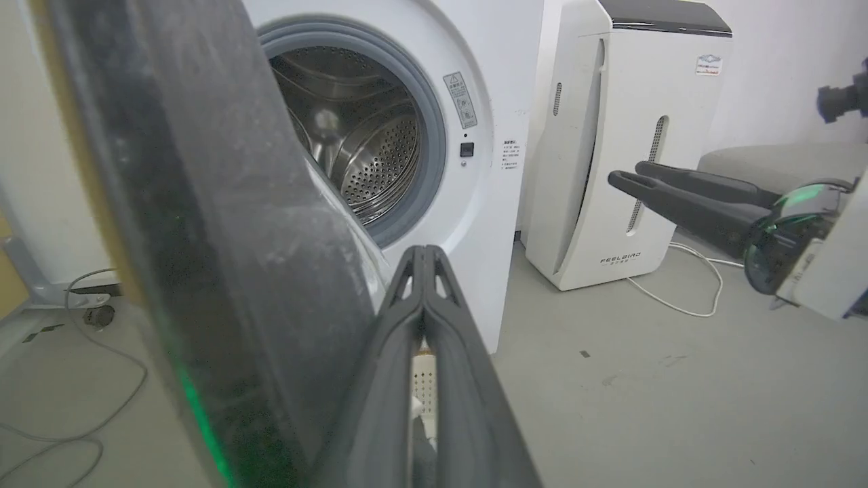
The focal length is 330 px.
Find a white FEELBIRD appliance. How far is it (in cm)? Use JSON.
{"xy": [624, 135], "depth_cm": 75.9}
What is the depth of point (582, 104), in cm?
76.7
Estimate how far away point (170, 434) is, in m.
0.595
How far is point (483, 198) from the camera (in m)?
0.552
